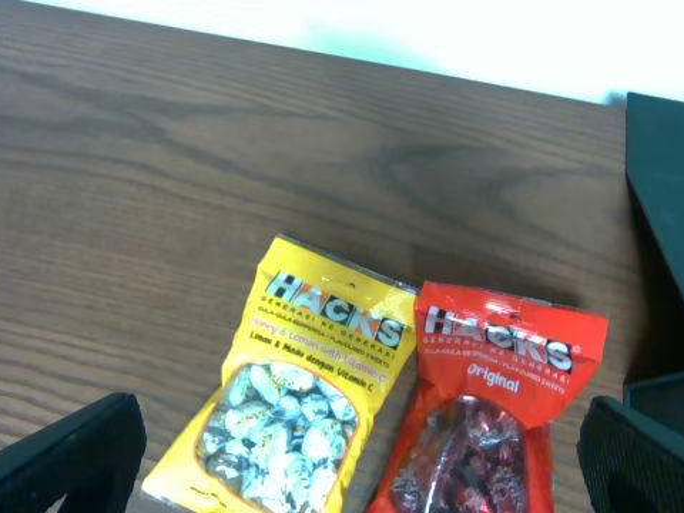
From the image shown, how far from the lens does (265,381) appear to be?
0.27 metres

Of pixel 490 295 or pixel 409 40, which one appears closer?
pixel 490 295

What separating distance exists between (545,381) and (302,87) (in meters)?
0.29

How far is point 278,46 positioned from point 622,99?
300mm

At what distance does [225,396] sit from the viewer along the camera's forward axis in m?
0.27

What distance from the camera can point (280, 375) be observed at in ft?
0.88

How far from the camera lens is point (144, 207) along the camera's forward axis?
0.35 meters

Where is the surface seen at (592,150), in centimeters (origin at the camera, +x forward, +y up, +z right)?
(35.8, 8.4, 19.8)

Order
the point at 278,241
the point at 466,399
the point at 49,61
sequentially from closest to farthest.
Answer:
1. the point at 466,399
2. the point at 278,241
3. the point at 49,61

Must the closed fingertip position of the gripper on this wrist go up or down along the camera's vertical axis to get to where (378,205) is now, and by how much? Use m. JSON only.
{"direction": "up", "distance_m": 0.071}

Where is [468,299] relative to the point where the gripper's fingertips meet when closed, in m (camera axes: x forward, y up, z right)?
(0.177, 0.008, 0.072)

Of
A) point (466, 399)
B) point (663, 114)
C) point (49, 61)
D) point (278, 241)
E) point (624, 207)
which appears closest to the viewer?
point (466, 399)

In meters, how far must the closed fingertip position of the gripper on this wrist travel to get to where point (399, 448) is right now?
0.19

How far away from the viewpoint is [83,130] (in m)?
0.37

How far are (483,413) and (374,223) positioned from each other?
152mm

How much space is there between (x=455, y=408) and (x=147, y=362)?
197mm

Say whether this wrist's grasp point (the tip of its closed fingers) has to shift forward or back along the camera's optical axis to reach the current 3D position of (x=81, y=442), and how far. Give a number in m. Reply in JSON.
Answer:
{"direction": "back", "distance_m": 0.018}

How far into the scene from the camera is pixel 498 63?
39.3 cm

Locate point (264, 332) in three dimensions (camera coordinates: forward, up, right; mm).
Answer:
(277, -45, -46)

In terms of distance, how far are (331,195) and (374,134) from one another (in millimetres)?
64

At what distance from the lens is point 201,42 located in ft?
1.33

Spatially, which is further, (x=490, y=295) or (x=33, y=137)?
(x=33, y=137)

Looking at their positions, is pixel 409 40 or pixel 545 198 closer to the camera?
pixel 545 198

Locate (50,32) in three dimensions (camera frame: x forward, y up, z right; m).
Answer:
(0.414, 0.198, -0.257)

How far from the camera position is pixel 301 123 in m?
0.37

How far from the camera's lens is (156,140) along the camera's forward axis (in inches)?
14.54

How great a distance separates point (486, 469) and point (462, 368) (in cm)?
5.4
